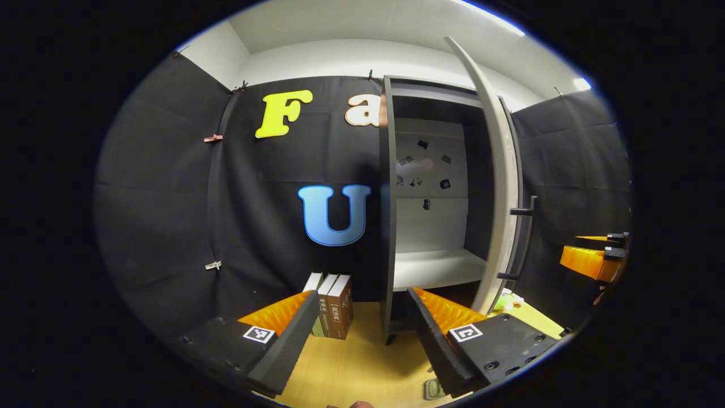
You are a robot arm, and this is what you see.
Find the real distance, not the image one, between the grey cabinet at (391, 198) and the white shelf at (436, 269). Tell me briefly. approx 13.0 inches
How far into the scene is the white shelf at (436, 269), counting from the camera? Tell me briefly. About 20.3 inches from the camera.
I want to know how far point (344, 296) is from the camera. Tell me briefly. Depth: 20.9 inches.
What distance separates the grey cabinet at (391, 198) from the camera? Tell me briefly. Maybe 15.3 inches.
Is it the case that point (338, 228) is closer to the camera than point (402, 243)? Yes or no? No.
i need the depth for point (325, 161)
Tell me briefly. About 31.2 inches from the camera.
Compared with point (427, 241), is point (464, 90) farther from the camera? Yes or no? No.
